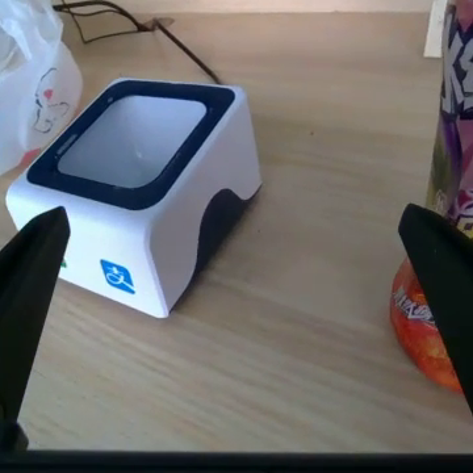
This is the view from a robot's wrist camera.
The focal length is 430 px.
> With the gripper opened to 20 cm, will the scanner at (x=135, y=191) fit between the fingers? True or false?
true
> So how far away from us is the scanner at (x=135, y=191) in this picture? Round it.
about 0.19 m
